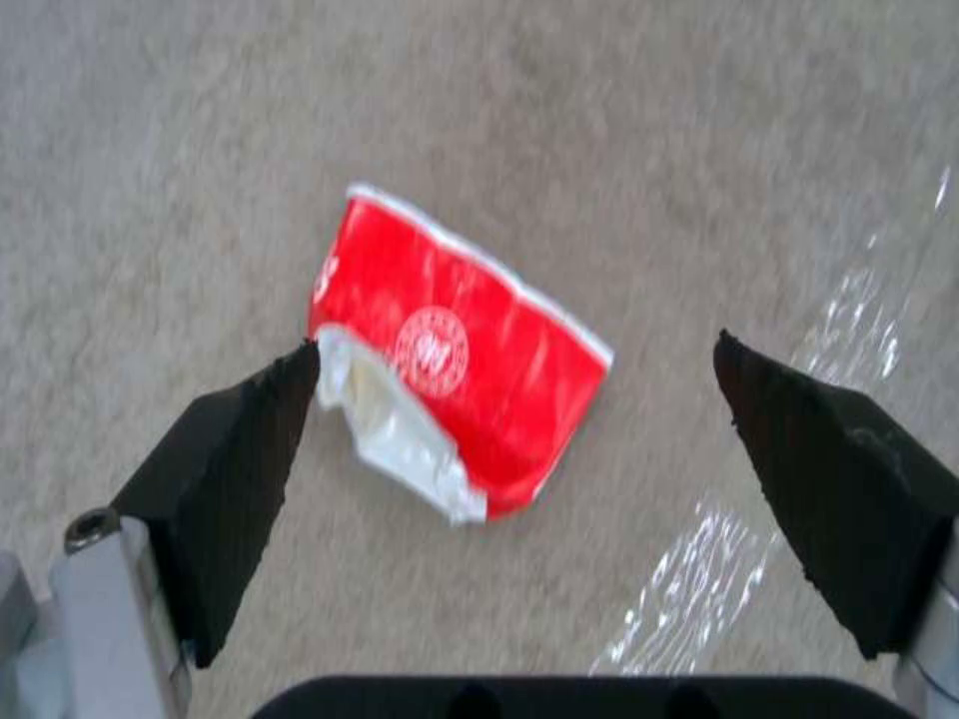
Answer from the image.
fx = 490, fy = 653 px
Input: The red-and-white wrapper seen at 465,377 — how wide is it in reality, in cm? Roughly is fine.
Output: 15 cm
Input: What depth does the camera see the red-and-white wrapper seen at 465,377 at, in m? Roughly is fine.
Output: 0.25 m
